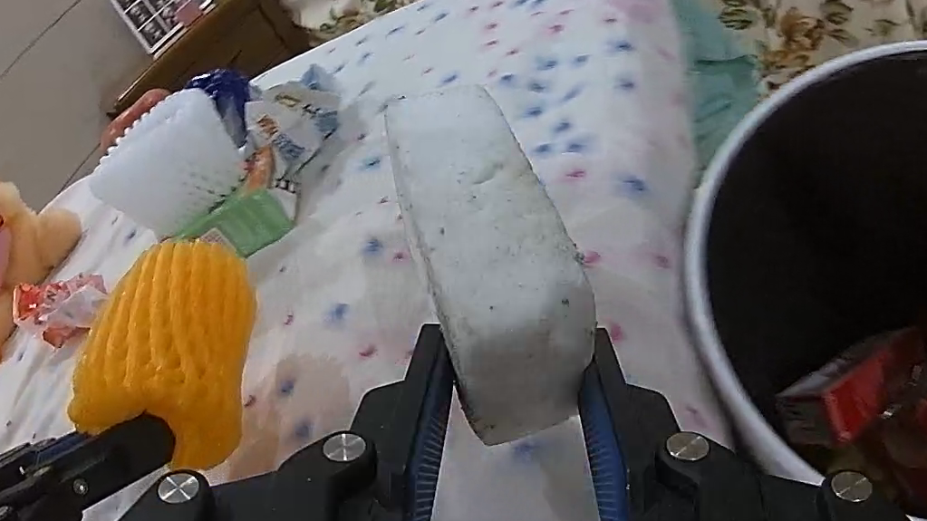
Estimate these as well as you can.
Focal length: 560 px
- white trash bin visible: yes
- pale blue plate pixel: no pale blue plate in view
- width across the white foam block: 3 cm
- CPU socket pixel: no CPU socket in view
